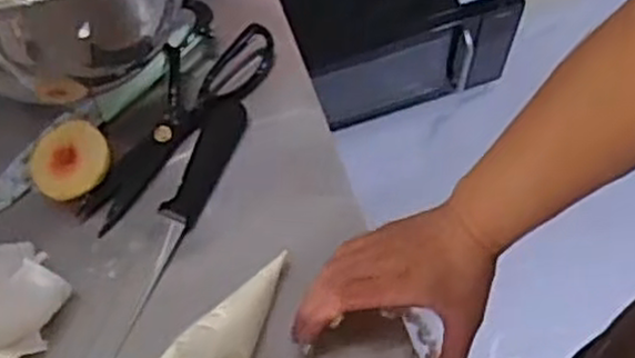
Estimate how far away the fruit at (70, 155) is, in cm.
68.2
